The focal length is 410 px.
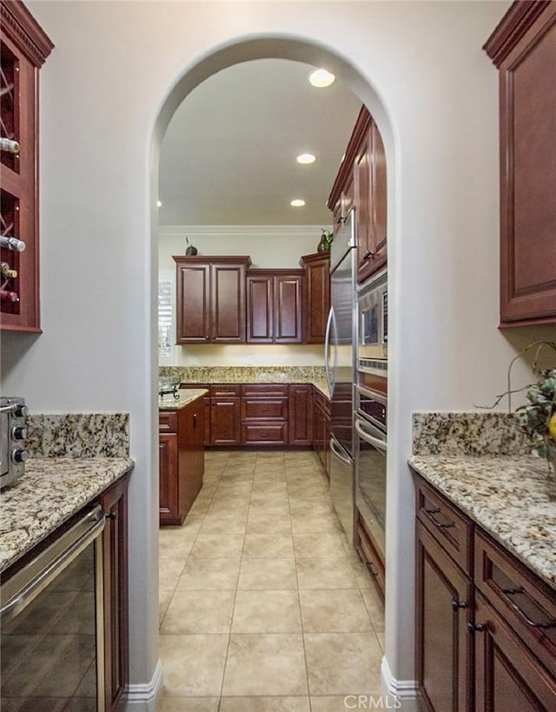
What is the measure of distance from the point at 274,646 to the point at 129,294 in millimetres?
1588

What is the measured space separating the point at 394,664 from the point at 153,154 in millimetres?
1970

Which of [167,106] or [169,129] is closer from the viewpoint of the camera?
[167,106]

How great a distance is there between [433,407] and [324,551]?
1608mm

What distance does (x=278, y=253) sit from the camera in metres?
5.85

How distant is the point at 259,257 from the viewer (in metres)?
5.83

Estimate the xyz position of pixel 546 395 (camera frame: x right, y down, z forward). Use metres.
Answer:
(0.68, 0.10, 1.03)

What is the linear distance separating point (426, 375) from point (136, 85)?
141 centimetres

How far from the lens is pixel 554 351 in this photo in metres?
1.40

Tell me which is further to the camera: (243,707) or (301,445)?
(301,445)

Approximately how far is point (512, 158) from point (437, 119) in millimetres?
290

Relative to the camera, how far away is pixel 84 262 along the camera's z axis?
1402mm

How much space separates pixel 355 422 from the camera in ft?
7.41

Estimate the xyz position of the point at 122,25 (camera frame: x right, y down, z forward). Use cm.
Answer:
(-53, -113, 140)

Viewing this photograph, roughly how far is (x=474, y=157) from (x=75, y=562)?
69.1 inches

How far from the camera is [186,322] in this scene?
5371 millimetres

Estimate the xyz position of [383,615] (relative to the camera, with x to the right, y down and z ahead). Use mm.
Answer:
(514, 1260, 1978)

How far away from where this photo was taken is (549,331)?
1.41 metres

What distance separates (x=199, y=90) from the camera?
2.64 meters

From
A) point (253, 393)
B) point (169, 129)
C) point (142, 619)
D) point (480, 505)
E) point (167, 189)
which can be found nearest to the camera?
point (480, 505)

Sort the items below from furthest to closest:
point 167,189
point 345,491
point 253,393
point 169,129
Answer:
1. point 253,393
2. point 167,189
3. point 169,129
4. point 345,491

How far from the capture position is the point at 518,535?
31.6 inches

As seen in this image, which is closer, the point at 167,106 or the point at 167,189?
the point at 167,106
